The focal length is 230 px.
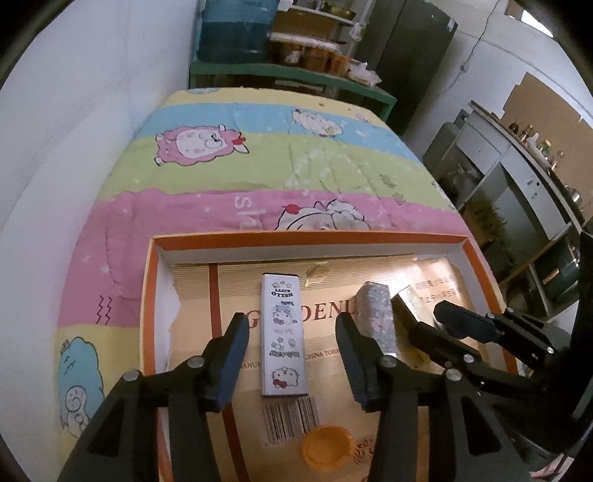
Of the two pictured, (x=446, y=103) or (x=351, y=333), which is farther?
(x=446, y=103)

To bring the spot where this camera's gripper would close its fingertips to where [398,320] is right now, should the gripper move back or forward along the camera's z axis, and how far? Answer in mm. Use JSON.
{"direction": "forward", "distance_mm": 28}

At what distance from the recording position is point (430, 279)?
19.4cm

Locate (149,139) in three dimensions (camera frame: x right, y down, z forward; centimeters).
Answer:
(-19.2, -16.0, 22.8)

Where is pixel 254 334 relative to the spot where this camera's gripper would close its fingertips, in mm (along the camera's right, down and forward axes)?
(-24, 11, 2)

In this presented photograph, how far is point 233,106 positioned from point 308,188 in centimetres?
24.0

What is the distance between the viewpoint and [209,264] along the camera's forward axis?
0.151 metres

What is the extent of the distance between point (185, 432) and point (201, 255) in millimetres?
114

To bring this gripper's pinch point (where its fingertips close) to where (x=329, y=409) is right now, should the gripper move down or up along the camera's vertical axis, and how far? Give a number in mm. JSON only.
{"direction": "down", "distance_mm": 55}

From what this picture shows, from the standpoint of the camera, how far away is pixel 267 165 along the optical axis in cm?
23.3

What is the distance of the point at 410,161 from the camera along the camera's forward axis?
0.353m

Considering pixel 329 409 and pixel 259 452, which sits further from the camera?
pixel 329 409

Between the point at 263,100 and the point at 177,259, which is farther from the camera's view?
the point at 263,100

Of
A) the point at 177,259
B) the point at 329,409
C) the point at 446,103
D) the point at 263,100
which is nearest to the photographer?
the point at 329,409

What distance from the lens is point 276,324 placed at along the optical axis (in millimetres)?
127

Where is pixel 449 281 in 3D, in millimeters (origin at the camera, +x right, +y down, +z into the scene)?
(165, 23, 198)

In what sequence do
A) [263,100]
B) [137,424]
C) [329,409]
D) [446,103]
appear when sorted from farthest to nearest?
[446,103] → [263,100] → [329,409] → [137,424]

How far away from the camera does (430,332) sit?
0.122 m

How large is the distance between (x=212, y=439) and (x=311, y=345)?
3.35 inches

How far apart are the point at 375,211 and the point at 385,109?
2.813 feet

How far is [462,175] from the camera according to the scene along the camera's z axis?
108.9 cm

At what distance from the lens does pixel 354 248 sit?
174 mm

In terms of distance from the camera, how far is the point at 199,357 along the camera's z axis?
0.078 meters

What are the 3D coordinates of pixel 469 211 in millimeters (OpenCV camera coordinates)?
(994, -270, 987)

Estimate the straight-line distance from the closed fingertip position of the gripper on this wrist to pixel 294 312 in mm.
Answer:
5

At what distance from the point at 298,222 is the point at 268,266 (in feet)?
0.166

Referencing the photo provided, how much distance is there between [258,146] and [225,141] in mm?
42
